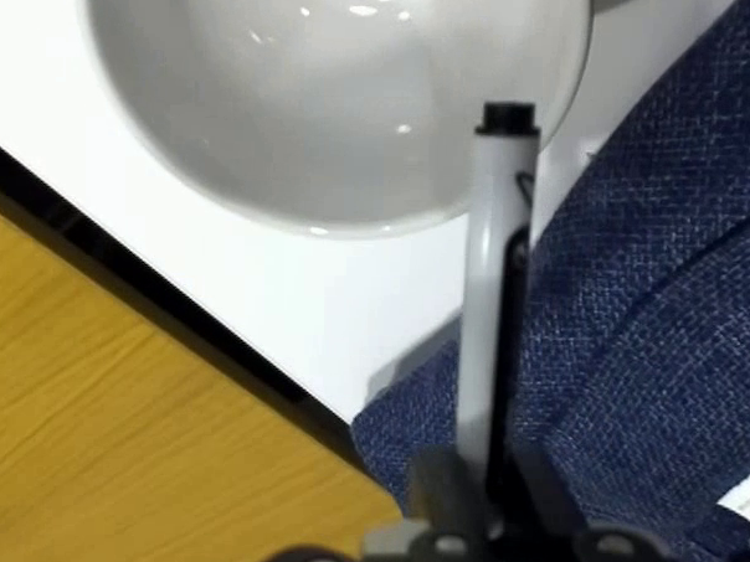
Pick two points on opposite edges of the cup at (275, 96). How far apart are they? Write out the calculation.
Physical size ≈ 11.0 cm
Opposite edges: (118, 96), (551, 96)
Apparent size = 551 - 118 = 433 px
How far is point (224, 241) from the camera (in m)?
0.39
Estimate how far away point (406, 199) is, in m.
0.26
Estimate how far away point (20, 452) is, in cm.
55.2
